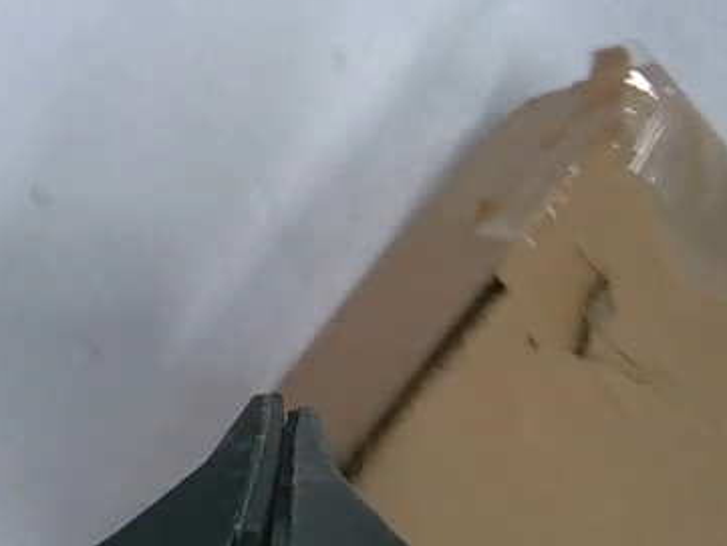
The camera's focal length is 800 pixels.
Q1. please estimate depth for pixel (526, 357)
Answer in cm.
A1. Measured from the camera, pixel (526, 357) is 19.7 cm away.

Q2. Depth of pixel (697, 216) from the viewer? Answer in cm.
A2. Pixel (697, 216) lies at roughly 22.8 cm from the camera.

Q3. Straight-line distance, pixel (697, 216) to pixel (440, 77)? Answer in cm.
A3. The straight-line distance between pixel (697, 216) and pixel (440, 77) is 8.2 cm.

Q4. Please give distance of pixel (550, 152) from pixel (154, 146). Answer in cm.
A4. The real-world distance between pixel (550, 152) and pixel (154, 146) is approximately 9.9 cm.

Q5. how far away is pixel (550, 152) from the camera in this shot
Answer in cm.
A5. The camera is separated from pixel (550, 152) by 20.4 cm.

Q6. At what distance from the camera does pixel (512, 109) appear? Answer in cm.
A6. The estimated depth of pixel (512, 109) from the camera is 23.6 cm.

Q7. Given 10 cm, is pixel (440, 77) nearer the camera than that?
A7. no

